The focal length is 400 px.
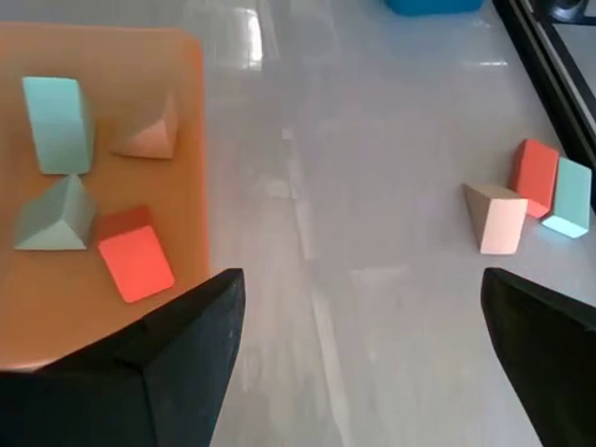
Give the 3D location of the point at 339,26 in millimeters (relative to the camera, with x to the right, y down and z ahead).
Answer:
(39, -180, 365)

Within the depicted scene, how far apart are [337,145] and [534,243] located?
6.56 inches

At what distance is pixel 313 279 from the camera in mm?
258

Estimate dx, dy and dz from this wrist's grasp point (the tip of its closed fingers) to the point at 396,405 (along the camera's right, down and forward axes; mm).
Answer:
(41, 88, 124)

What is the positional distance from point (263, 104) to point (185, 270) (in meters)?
0.143

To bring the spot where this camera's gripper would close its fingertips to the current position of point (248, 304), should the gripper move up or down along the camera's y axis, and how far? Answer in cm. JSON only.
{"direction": "down", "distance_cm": 3.1}

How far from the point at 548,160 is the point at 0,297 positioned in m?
0.382

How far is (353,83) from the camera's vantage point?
33.7 centimetres

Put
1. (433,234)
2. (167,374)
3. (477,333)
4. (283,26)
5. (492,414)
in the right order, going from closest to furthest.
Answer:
1. (167,374)
2. (492,414)
3. (477,333)
4. (433,234)
5. (283,26)

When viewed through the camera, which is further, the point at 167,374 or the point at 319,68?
the point at 319,68

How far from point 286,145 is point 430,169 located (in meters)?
0.113

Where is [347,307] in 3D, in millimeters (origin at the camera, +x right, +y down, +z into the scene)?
(31, 53, 254)

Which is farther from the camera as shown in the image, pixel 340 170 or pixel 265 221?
pixel 340 170

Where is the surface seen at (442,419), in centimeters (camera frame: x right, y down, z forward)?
(8.5, 11.5, 23.1)

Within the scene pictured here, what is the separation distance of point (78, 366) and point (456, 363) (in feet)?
0.781

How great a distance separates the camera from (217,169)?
28.4 cm

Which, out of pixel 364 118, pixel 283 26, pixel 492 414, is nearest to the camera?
pixel 492 414

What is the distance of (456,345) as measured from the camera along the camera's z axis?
25.1 centimetres

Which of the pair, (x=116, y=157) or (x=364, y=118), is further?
(x=364, y=118)

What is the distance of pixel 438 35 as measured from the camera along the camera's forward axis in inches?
14.96

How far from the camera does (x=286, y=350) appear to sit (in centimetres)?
23.7

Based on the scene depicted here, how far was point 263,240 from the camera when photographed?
0.266 meters

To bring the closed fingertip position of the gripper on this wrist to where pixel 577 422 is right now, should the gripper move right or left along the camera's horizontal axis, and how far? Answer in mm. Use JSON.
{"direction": "right", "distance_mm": 34}

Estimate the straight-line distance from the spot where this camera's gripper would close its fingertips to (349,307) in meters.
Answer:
0.150

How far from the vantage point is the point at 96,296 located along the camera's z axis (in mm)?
237

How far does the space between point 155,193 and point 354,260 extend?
0.453 feet

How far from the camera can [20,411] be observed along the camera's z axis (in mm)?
40
